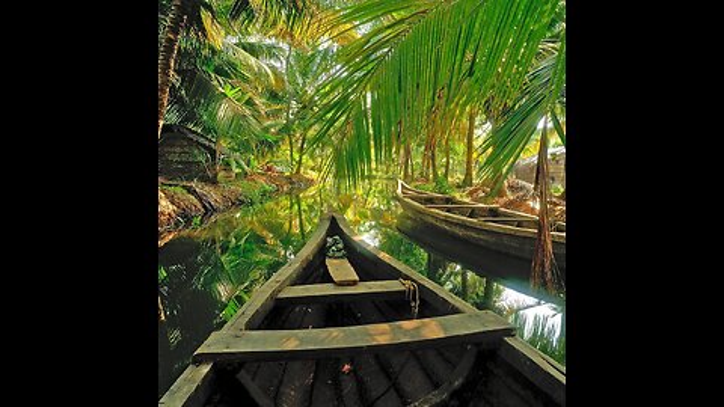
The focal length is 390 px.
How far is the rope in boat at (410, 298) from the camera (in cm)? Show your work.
Edges: (402, 278), (415, 318)
True size ≈ 30.7 cm
Size in the image = √((415 − 402)² + (318 − 278)²) = 42 px
Depth = focal length × true size ÷ size in the image = 390 × 30.7 ÷ 42 = 285.1 cm
